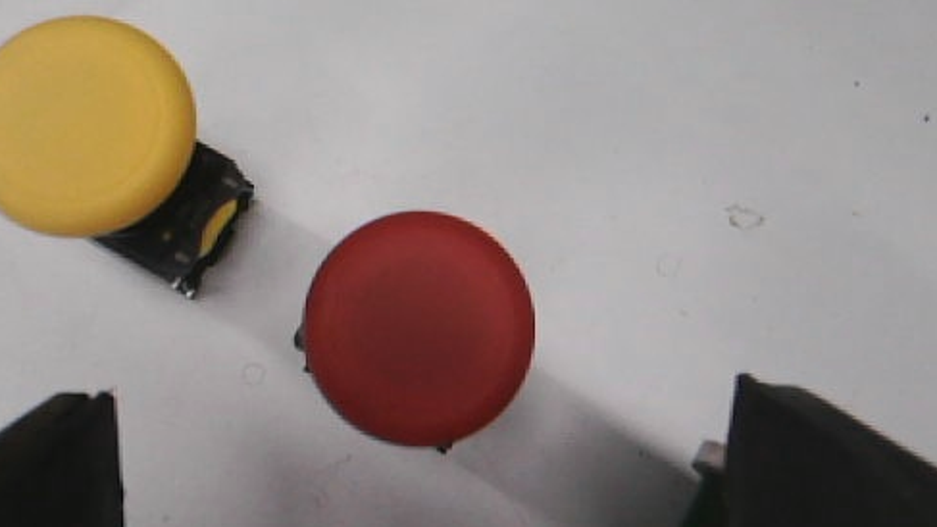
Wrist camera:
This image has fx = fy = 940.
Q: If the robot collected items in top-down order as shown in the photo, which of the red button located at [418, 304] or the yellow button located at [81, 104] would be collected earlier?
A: The yellow button
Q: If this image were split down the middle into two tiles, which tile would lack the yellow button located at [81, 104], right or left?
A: Right
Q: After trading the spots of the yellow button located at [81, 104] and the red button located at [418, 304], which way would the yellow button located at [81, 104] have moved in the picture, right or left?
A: Right
